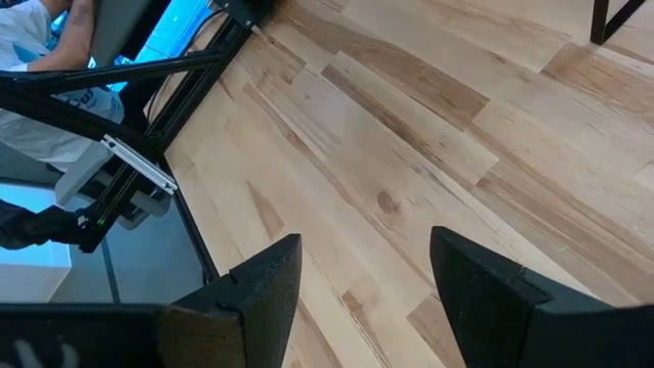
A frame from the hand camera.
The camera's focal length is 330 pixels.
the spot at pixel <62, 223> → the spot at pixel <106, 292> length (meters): 1.931
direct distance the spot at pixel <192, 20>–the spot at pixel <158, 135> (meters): 0.334
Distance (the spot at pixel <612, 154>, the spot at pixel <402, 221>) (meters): 0.193
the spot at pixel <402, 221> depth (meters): 0.361
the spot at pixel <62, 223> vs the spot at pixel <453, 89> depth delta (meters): 0.292
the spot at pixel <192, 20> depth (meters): 0.804
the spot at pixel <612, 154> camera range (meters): 0.277
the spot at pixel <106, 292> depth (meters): 2.202
